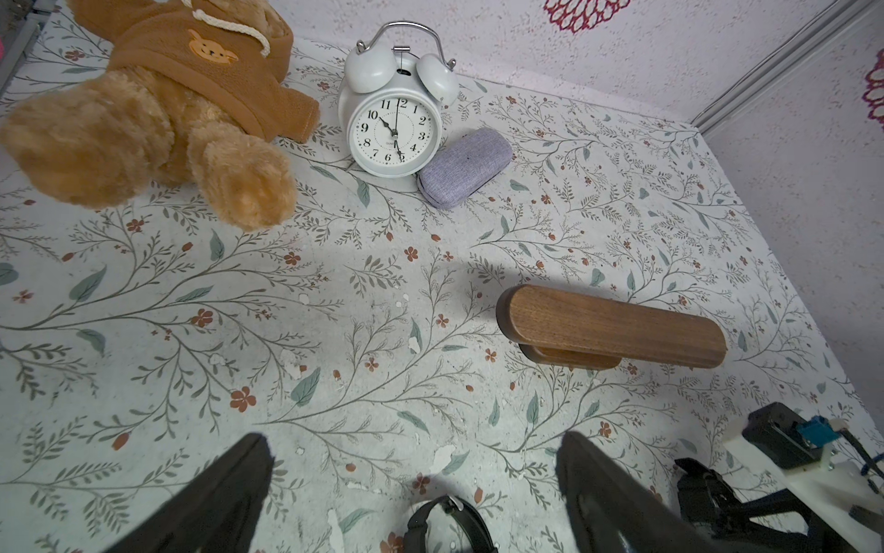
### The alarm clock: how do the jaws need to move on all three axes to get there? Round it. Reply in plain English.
2 cm to the left, 10 cm up and 26 cm forward, relative to the hand.

